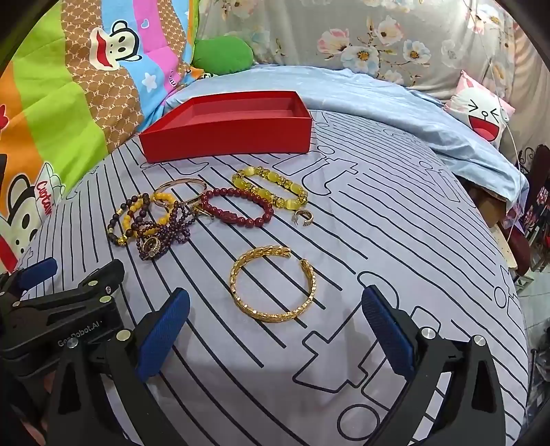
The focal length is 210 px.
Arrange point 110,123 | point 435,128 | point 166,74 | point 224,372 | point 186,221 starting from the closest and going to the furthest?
point 224,372 → point 186,221 → point 110,123 → point 435,128 → point 166,74

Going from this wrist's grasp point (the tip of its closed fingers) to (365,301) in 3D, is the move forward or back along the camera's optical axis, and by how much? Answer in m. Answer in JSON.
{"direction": "back", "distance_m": 0.018}

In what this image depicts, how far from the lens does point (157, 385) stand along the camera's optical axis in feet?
0.295

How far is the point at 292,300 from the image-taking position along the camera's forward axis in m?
0.137

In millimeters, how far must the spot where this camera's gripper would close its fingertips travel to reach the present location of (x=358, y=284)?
60

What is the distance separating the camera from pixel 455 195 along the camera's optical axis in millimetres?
224

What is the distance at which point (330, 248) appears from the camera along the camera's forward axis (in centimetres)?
16.6

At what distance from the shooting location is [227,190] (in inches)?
8.38

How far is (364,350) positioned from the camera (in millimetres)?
110

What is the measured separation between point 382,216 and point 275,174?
0.120 meters

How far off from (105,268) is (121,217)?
0.351 ft

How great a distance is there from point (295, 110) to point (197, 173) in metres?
0.274

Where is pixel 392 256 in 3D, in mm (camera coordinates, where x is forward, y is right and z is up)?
(158, 97, -21)

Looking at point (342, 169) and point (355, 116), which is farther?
point (355, 116)

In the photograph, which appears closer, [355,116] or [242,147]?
[242,147]

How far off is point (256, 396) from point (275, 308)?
0.195 ft

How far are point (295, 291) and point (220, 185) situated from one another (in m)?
0.143

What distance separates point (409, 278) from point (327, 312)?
0.247 feet

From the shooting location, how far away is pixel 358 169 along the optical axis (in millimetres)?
249

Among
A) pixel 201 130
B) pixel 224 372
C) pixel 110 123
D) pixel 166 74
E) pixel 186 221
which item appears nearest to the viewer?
pixel 224 372

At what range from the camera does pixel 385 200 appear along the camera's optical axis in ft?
0.681

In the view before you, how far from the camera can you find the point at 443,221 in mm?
187

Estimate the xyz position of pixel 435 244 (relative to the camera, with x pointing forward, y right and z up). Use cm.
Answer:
(16.5, 15.6, -1.3)

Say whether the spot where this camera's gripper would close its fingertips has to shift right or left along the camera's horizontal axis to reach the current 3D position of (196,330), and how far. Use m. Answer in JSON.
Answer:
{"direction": "left", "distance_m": 0.052}

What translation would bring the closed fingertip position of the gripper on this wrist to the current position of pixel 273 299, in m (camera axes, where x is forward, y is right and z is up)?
(0.009, -0.003, -0.009)

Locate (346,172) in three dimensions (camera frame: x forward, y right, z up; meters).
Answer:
(0.244, 0.086, 0.072)

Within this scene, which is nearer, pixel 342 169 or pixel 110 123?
pixel 342 169
